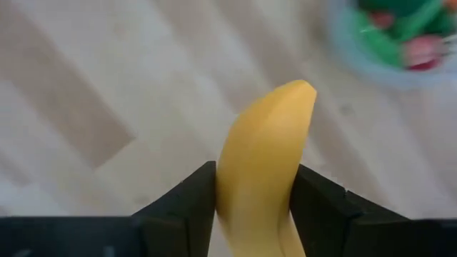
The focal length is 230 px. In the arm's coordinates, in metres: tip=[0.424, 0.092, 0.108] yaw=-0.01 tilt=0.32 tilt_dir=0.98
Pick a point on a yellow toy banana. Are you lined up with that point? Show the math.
Yellow toy banana: at (259, 160)
Where the gripper would land: (251, 169)
Offset right in the image ≈ -0.004 m
Offset up in the image ≈ 0.010 m
Image right, in the arm's axes = (cos(yaw), sin(yaw)) = (cos(-0.01), sin(-0.01)) = (1.000, -0.010)
Image up, in the arm's axes = (-sin(yaw), cos(yaw)) = (0.010, 1.000)
Move = offset right × image right + offset up × image up = -0.004 × (1.000, -0.010) + 0.010 × (0.010, 1.000) = (-0.004, 0.010) m
New position = tip + move = (0.424, 0.092) + (-0.004, 0.010) = (0.420, 0.102) m
Distance to move = √((-0.004)² + 0.010²) = 0.011 m
Lined up (within 0.02 m)? 0.011 < 0.02, so yes
